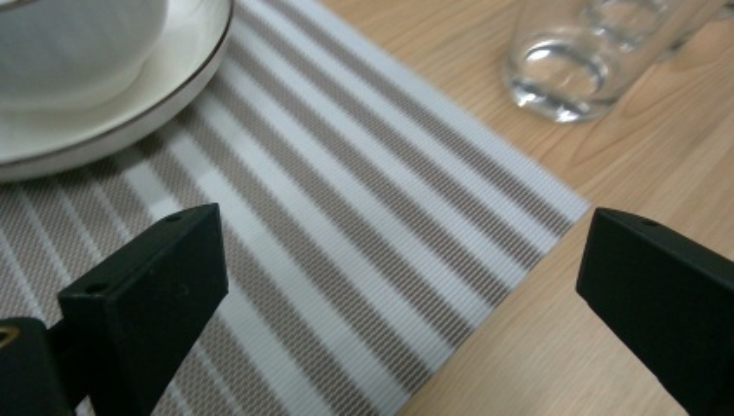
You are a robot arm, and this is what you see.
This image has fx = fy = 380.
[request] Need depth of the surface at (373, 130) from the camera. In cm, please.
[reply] Approximately 18.9 cm
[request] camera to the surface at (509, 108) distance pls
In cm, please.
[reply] Approximately 20.1 cm
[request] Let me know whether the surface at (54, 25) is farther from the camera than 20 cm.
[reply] No
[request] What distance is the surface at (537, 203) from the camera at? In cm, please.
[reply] Approximately 17.1 cm
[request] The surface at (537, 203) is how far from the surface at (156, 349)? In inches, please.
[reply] Approximately 6.2 in
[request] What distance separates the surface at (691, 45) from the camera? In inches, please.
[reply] Approximately 9.2 in
